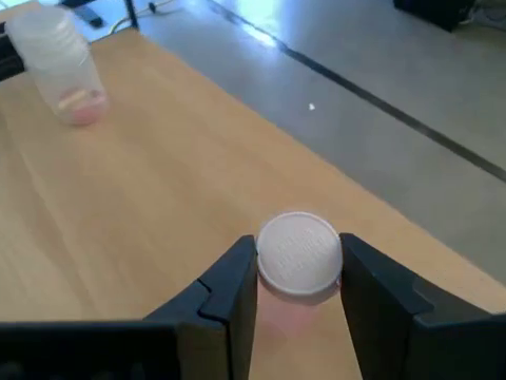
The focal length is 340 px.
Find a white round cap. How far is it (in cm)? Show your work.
Position in the image: (298, 247)
Endpoints: (299, 212), (299, 296)
Size in the image = 296 − 212 = 84 px
True size ≈ 2.5 cm
Depth = focal length × true size ÷ size in the image = 340 × 2.5 ÷ 84 = 10.1 cm
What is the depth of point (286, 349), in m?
0.146
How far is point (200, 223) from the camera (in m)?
0.178
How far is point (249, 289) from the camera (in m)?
0.083
